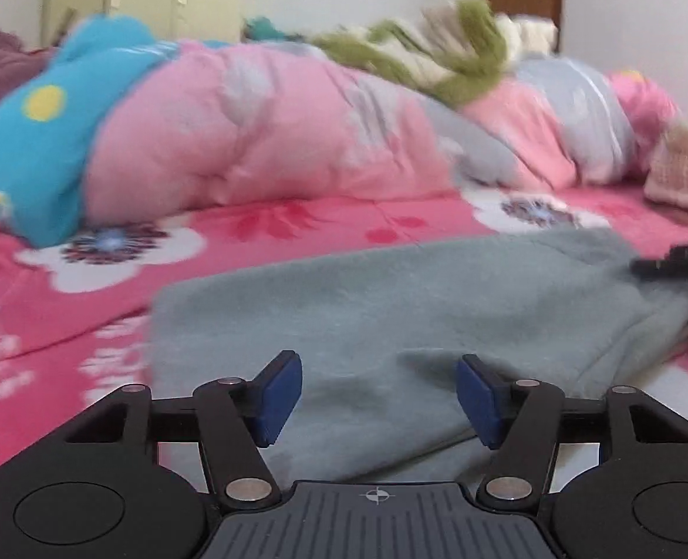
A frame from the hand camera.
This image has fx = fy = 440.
Seen from the camera, the surface at (x=427, y=98) lies at a depth of 63.0 cm.
The depth at the surface at (x=40, y=239) is 44.8 cm.
Measured point to point, the surface at (x=138, y=455) and the surface at (x=258, y=221) are 50.9 cm apart.
